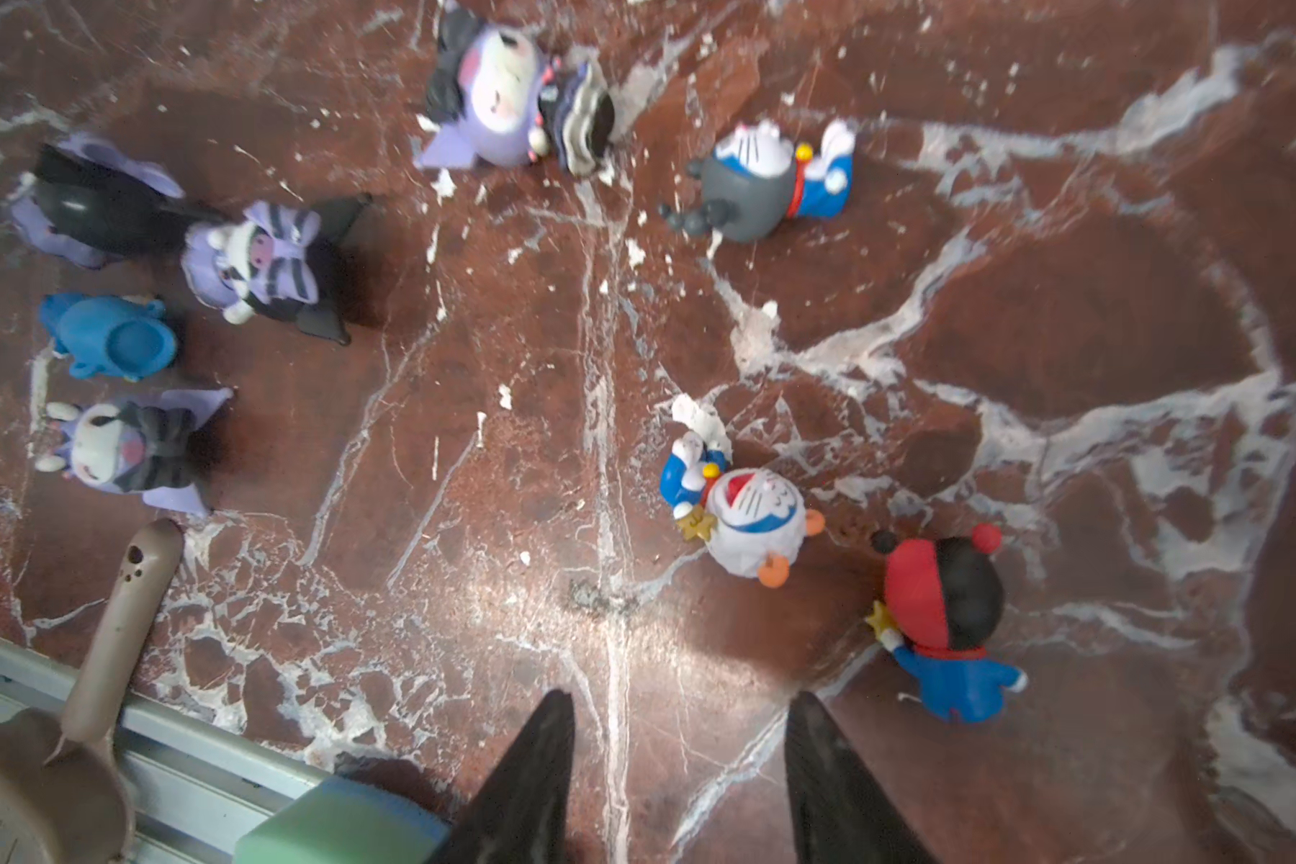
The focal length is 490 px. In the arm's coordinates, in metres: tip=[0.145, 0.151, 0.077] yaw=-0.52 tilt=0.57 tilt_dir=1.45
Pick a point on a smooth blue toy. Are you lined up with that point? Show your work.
Smooth blue toy: pixel (117, 337)
Going straight down, the gripper lands at: (717, 608)
Gap right in the picture ≈ -0.232 m
Gap up in the picture ≈ 0.092 m
Picture right, in the arm's axes = (cos(yaw), sin(yaw)) = (cos(-0.52), sin(-0.52)) = (0.868, -0.497)
Picture up, in the arm's axes = (-sin(yaw), cos(yaw)) = (0.497, 0.868)
Move = gap right * picture right + gap up * picture up = -0.232 * (0.868, -0.497) + 0.092 * (0.497, 0.868) = (-0.156, 0.195) m
Goal = tip + move = (0.145, 0.151) + (-0.156, 0.195) = (-0.011, 0.346) m
Length of the move = sqrt((-0.156)^2 + 0.195^2) = 0.250 m
Lined up (within 0.02 m)? 0.250 >= 0.02, so no
